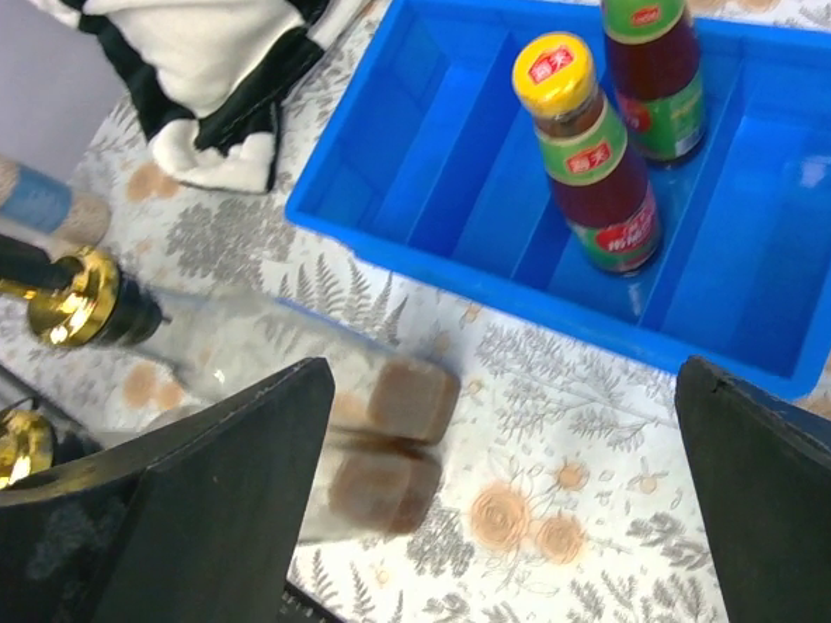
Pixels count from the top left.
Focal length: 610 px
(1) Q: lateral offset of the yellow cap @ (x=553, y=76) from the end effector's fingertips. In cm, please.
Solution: right 2.0cm
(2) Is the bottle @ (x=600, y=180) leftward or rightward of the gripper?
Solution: right
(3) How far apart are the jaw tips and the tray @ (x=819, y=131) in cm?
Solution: about 33.9cm
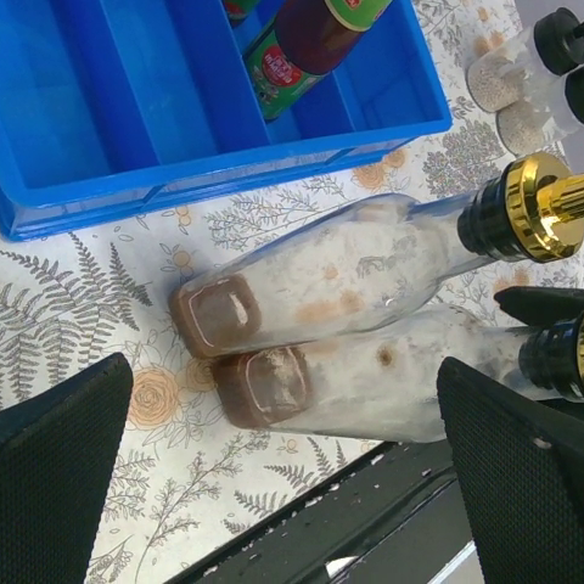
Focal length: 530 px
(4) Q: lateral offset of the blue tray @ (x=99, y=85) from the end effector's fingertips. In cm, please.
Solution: left 12.5cm
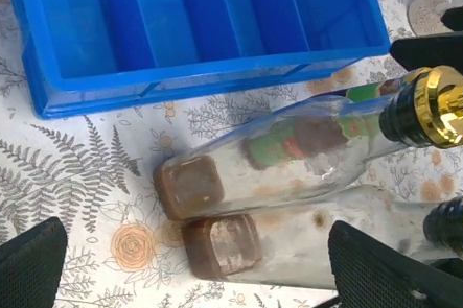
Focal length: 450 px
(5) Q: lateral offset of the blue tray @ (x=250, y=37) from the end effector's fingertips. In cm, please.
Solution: right 5.0cm
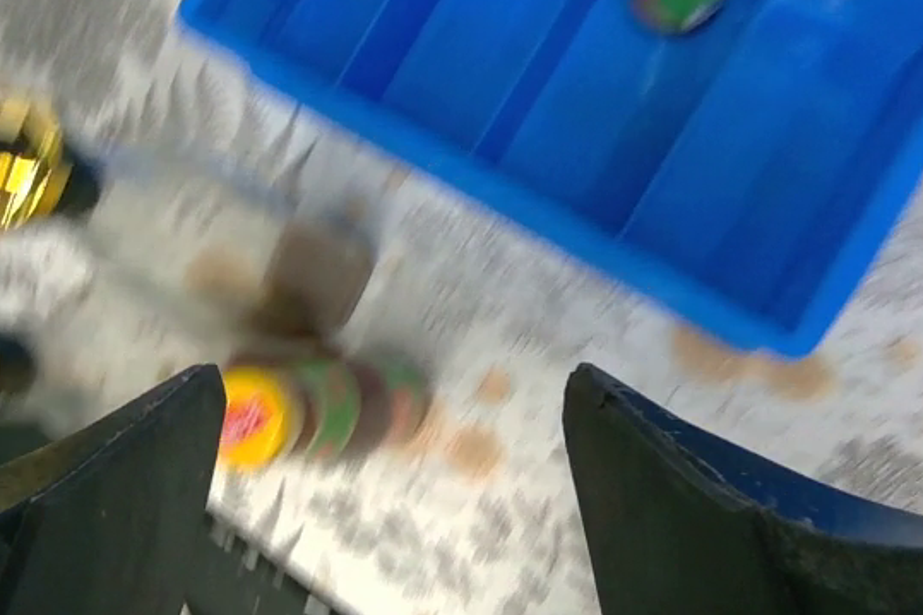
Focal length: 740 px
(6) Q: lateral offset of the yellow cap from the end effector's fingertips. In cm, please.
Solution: left 4.4cm
